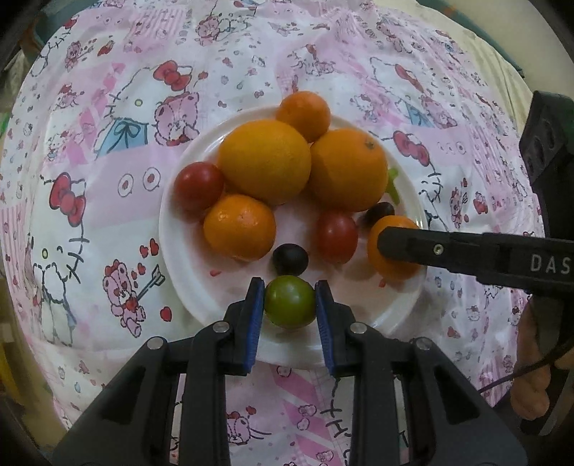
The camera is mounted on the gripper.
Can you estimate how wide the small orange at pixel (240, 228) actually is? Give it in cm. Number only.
4.1
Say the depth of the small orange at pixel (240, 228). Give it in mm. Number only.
116
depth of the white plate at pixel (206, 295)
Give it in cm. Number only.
11.7
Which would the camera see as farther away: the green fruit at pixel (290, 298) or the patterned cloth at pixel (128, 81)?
patterned cloth
